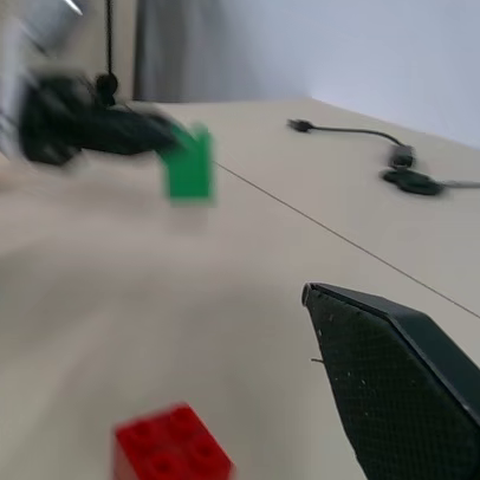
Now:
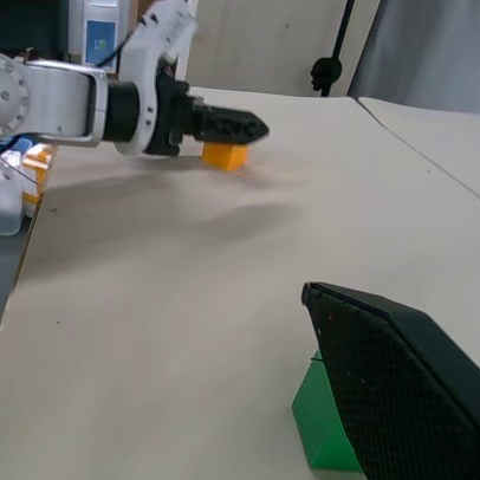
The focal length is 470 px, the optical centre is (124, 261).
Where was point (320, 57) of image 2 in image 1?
[99, 74]
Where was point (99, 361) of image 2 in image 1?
out of view
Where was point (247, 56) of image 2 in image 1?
hidden
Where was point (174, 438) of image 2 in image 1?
out of view
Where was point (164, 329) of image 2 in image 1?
out of view
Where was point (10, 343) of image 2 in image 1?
out of view
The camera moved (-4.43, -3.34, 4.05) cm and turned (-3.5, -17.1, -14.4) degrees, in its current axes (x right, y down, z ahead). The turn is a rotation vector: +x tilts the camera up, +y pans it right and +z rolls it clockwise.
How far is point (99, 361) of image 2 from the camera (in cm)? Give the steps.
Same point in image 1: out of view, so can't triangulate
Depth: about 23.0 cm
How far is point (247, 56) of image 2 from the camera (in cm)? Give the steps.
Same point in image 1: hidden, so can't triangulate
Depth: about 109.5 cm
